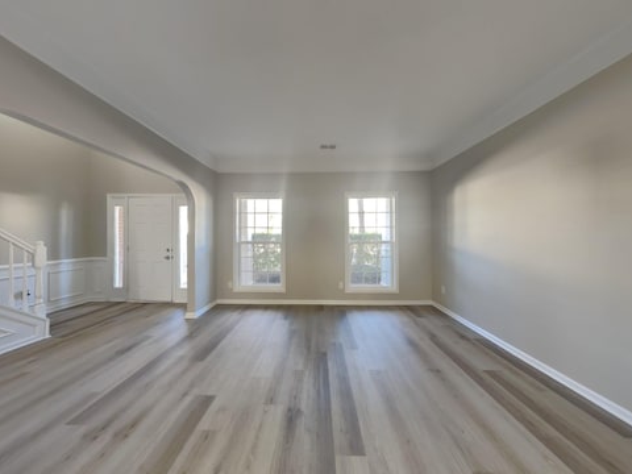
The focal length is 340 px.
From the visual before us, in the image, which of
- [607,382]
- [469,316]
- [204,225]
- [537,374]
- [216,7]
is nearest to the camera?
[216,7]

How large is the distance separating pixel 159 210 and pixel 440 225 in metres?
5.11

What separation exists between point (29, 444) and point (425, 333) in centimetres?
385

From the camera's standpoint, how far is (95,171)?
6.37 m

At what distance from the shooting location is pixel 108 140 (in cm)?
305

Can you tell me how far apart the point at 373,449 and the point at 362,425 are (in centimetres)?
25

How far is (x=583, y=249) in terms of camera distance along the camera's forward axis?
2.59 metres

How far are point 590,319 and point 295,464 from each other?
2.36 m

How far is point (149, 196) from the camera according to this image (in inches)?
250

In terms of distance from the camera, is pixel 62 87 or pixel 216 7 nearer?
pixel 216 7

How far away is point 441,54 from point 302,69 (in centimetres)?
108

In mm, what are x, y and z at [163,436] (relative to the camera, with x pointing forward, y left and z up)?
(2072, 942, -1235)

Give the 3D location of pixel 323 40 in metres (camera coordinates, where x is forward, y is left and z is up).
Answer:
(2.32, -0.05, 1.36)

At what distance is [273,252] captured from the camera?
6247 mm

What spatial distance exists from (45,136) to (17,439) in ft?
17.3

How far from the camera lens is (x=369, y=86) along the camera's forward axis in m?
3.03

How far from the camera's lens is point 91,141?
112 inches

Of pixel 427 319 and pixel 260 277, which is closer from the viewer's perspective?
pixel 427 319

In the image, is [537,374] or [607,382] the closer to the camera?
[607,382]

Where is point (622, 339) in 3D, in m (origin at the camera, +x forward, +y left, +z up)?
(2.28, -2.07, -0.69)

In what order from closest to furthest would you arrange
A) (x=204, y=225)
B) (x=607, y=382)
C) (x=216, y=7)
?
(x=216, y=7), (x=607, y=382), (x=204, y=225)

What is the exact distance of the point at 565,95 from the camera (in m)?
2.75

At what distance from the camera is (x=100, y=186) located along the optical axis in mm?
6374
